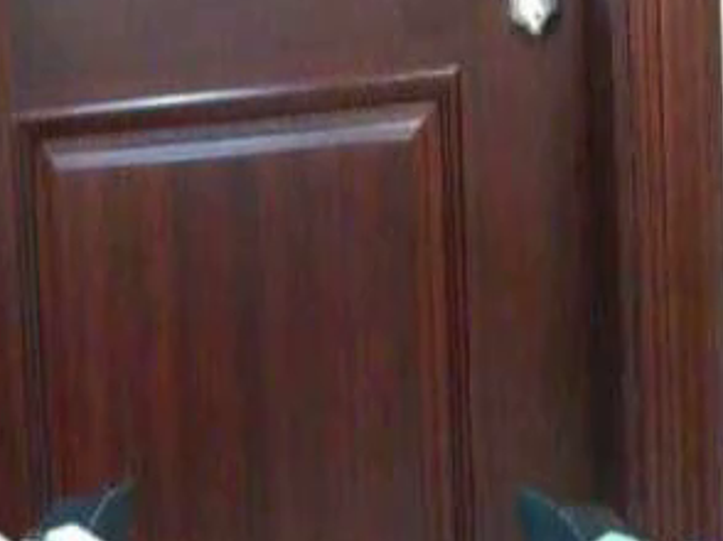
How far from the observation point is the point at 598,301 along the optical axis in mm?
733

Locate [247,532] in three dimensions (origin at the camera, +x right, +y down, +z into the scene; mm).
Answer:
(-114, 195, 803)

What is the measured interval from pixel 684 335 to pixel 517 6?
263 millimetres

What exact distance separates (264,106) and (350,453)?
266mm

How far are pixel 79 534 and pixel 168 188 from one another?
654mm

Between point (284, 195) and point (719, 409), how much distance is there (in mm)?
396

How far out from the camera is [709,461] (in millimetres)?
637

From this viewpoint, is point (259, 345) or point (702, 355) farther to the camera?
point (259, 345)

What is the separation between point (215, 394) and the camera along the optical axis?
0.80 m

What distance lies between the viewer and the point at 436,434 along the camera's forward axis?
77.9 centimetres

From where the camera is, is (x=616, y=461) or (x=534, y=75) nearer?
(x=616, y=461)

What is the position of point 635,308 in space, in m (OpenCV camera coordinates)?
(0.213, 0.021, 0.650)

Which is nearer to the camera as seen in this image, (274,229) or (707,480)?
(707,480)

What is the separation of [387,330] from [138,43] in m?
0.32

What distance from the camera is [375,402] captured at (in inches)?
30.81

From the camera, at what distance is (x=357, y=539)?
793 millimetres

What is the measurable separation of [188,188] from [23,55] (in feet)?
0.66

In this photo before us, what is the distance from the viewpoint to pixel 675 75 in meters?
0.63

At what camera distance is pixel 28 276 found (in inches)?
31.46

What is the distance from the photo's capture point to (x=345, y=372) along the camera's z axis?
78.3 centimetres

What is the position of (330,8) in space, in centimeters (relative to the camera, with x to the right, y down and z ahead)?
(-2.9, -18.9, 76.1)
